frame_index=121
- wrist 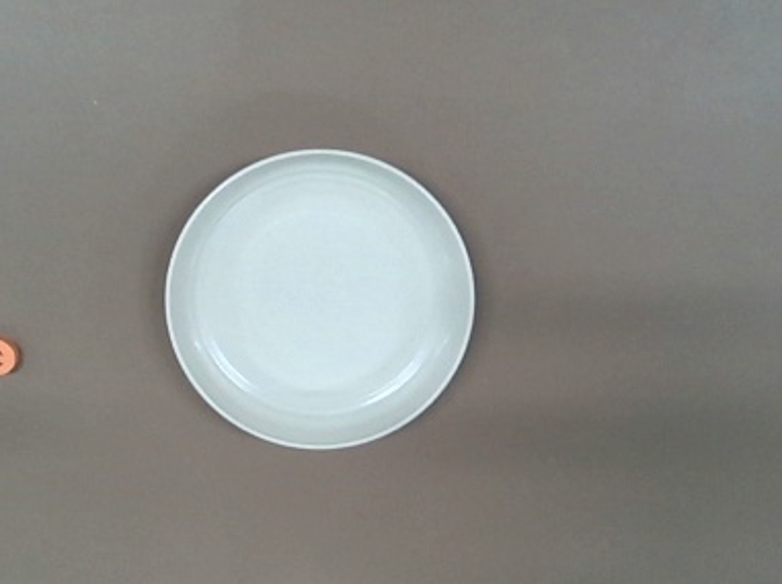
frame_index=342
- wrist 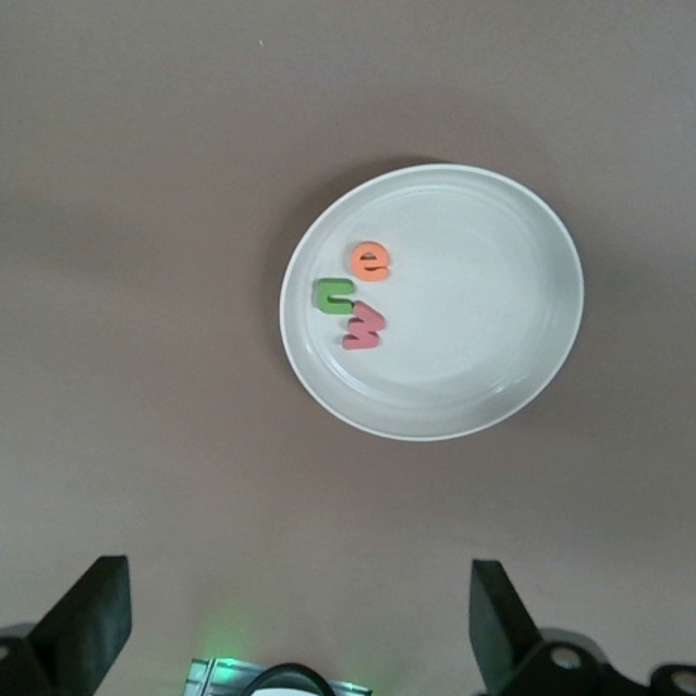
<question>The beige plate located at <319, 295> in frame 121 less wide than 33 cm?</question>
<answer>Yes</answer>
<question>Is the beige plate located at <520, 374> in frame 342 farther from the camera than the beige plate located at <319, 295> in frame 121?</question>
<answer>No</answer>
